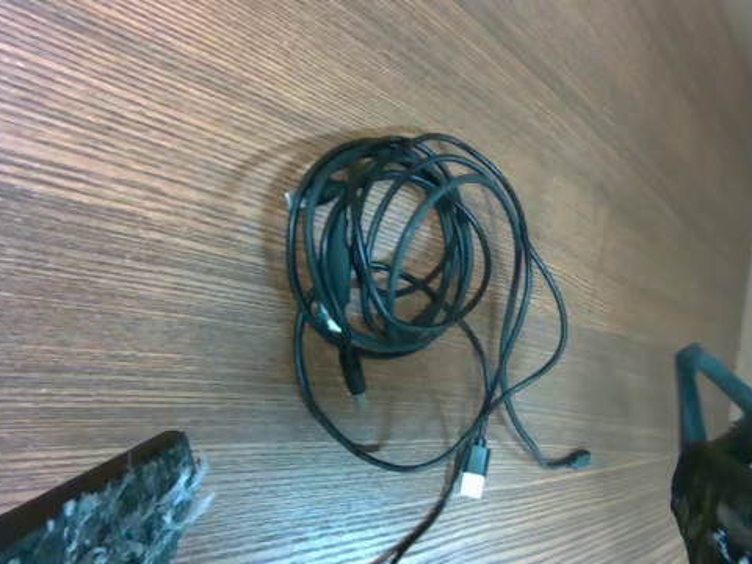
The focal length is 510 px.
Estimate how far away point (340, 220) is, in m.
0.22
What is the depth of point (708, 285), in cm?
61.8
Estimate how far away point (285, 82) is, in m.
0.21
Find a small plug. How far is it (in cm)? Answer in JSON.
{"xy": [477, 464], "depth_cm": 30.5}
